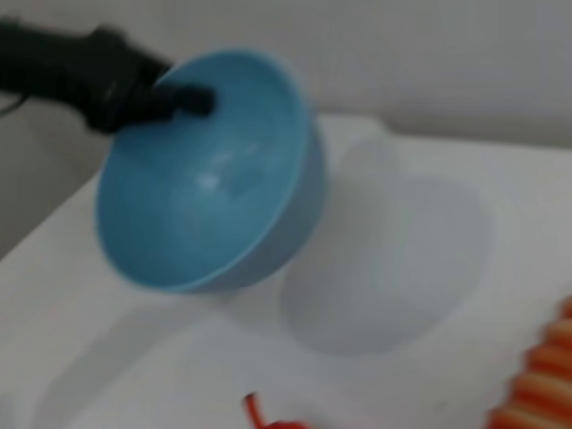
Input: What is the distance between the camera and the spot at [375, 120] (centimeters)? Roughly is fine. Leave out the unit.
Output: 54
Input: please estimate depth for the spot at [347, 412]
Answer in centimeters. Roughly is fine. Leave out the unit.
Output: 37
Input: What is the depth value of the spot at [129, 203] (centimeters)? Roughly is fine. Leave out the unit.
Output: 40
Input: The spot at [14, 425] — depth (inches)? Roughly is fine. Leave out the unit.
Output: 19
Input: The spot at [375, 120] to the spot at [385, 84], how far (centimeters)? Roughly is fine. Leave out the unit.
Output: 5
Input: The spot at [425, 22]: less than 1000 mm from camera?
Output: Yes.
